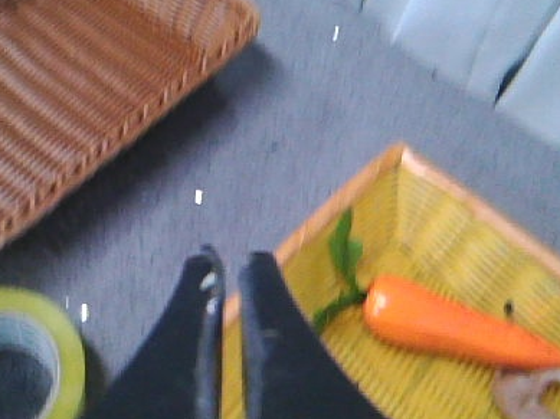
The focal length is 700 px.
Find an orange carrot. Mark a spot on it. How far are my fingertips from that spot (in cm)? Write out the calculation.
Where the fingertips would meet: pixel (228, 304), depth ≈ 11.7 cm
Orange carrot: pixel (402, 311), depth ≈ 46.9 cm
Ahead = object depth − fingertip depth = 46.9 − 11.7 = 35.2 cm
Right of the fingertips ≈ 11.7 cm
Down from the fingertips ≈ 10.0 cm
Straight-line distance = √(ahead² + right² + down²) = √(35.2² + 11.7² + 10.0²) = 38.4 cm
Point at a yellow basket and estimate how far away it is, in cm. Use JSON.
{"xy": [422, 228], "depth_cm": 52.4}
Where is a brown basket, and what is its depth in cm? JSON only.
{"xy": [3, 71], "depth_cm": 60.2}
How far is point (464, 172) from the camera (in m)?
0.605
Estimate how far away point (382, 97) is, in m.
0.650
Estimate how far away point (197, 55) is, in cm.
63.7
